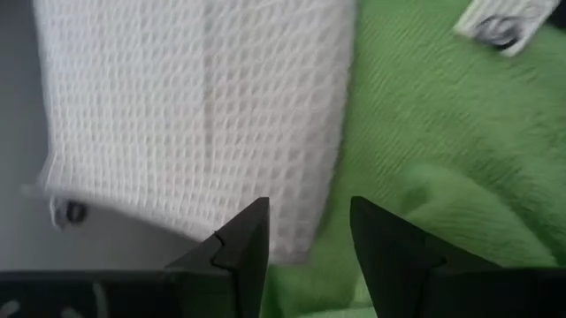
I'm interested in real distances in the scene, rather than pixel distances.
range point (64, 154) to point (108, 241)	6.8 centimetres
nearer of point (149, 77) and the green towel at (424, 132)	the green towel at (424, 132)
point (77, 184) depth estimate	18.7 centimetres
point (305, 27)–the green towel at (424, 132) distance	6.2 centimetres
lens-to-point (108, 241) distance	20.6 centimetres
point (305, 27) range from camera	11.5 centimetres
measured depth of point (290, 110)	12.1 centimetres
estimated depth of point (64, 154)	18.7 centimetres
